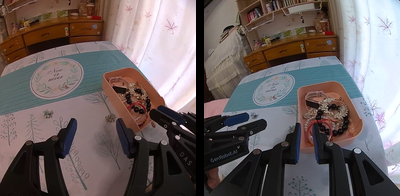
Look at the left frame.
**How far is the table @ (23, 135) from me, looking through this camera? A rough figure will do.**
18 centimetres.

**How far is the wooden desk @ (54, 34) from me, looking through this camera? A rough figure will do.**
68 centimetres.

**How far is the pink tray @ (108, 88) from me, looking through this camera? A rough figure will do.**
25 centimetres.

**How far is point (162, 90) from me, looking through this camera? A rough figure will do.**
42 centimetres.

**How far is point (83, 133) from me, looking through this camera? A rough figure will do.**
21 centimetres.

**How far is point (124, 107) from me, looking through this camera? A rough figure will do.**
21 centimetres.

